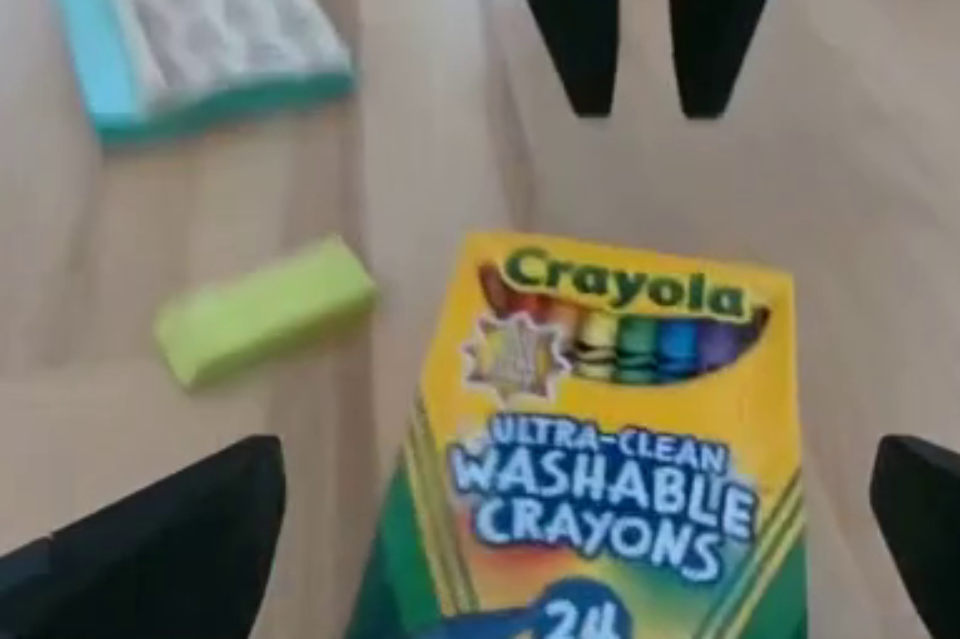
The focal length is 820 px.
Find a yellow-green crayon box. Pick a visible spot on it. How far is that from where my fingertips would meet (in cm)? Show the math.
Where the fingertips would meet: pixel (580, 465), depth ~ 10.9 cm
Yellow-green crayon box: pixel (577, 632), depth ~ 12.4 cm
Ahead = object depth - fingertip depth = 12.4 - 10.9 = 1.5 cm
Right of the fingertips ~ 0.1 cm
Down from the fingertips ~ 2.8 cm
Distance = sqrt(ahead**2 + right**2 + down**2) = sqrt(1.5**2 + 0.1**2 + 2.8**2) = 3.2 cm
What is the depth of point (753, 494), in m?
0.14
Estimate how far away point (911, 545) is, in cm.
9.8
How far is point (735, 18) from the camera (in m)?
0.18
